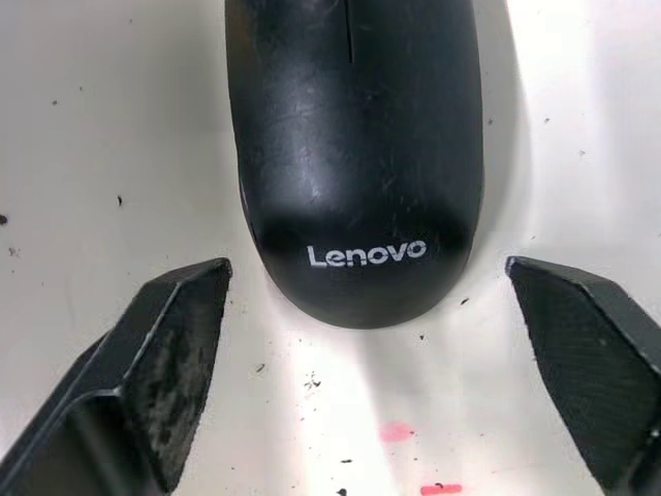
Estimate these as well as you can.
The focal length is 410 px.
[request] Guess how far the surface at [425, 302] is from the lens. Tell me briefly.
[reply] About 95 mm.
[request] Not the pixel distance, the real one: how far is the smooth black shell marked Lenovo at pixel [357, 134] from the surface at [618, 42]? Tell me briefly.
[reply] About 80 mm, straight-line.
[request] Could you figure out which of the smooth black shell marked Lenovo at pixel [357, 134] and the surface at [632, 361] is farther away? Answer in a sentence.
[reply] The smooth black shell marked Lenovo at pixel [357, 134] is the more distant one.
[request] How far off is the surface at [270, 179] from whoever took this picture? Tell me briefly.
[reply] Around 90 mm.
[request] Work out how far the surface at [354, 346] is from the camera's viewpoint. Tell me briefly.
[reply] Looks like 111 mm.
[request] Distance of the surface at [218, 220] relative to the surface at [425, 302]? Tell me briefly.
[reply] Approximately 58 mm.
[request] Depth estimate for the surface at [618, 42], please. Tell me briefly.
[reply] 107 mm from the camera.
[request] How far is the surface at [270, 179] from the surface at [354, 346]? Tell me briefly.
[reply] Looks like 51 mm.
